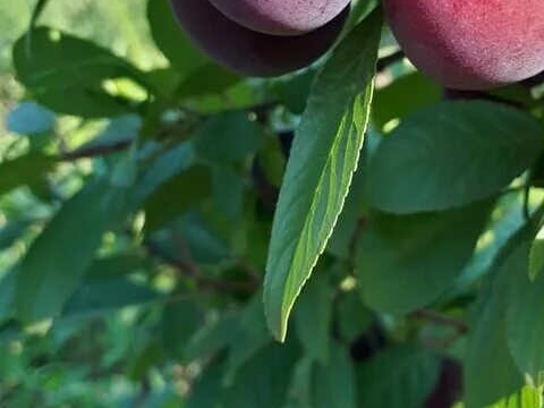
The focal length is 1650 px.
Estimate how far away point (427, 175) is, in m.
0.261
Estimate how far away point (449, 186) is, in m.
0.260
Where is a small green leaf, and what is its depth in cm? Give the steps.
Pixel: (320, 168)
Opposite edges: (273, 332), (371, 15)
Apparent size = √((371 - 273)² + (332 - 15)²) = 332 px
Physical size ≈ 4.0 cm
Distance from the camera = focal length · physical size / apparent size = 1650 · 4.0 / 332 = 19.9 cm
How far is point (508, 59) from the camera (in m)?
0.200
